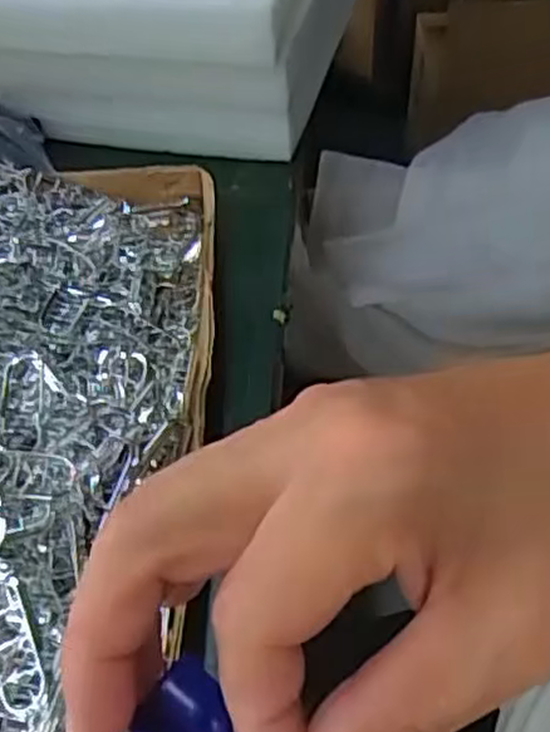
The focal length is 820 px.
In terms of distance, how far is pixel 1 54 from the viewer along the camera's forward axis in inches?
23.32

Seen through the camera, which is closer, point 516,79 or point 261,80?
point 261,80

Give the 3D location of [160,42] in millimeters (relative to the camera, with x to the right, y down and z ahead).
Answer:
(-80, -223, 566)

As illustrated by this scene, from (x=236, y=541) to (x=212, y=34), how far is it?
447 mm

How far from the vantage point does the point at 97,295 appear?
0.48 metres

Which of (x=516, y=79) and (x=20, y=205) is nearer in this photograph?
(x=20, y=205)

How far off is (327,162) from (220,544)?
1.09 meters

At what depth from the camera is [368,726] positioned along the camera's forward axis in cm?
18.5

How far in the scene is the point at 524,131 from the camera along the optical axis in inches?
46.27

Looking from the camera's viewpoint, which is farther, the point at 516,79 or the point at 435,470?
the point at 516,79

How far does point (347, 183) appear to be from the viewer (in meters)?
1.24

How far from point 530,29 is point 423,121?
250 mm

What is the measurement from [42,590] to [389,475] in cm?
21.4

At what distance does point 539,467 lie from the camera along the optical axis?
7.15 inches

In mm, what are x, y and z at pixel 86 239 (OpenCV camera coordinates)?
(-119, -80, 514)

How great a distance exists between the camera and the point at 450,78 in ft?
4.83

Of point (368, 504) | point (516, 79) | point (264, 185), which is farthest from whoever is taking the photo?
point (516, 79)

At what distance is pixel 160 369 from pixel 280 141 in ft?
0.84

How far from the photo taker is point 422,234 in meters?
0.99

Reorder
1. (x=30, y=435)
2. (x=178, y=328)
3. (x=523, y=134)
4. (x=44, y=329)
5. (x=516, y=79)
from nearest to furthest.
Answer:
(x=30, y=435)
(x=44, y=329)
(x=178, y=328)
(x=523, y=134)
(x=516, y=79)

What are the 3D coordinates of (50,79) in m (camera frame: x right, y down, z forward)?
(-0.168, -0.214, 0.612)

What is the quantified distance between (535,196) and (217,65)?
597mm

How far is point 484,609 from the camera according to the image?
7.08 inches
